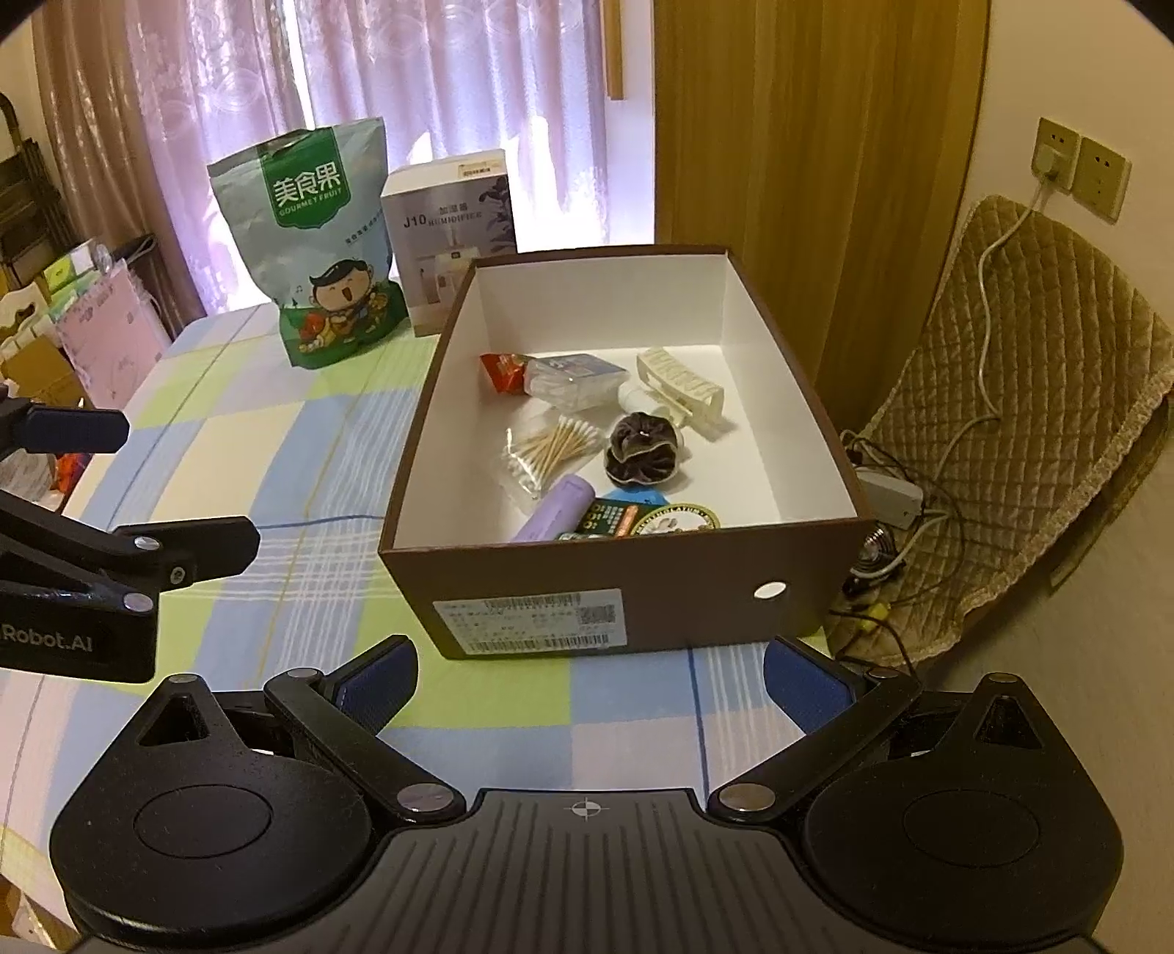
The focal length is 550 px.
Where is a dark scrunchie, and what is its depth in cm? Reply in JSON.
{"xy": [644, 448], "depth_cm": 38.6}
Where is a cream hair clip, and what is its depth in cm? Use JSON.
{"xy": [683, 389], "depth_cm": 42.2}
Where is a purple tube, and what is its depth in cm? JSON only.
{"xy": [555, 514], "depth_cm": 37.0}
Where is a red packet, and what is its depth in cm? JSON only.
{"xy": [503, 373], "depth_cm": 47.2}
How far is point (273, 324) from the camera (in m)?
0.646
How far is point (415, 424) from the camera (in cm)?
31.6
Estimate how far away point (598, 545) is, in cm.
24.2
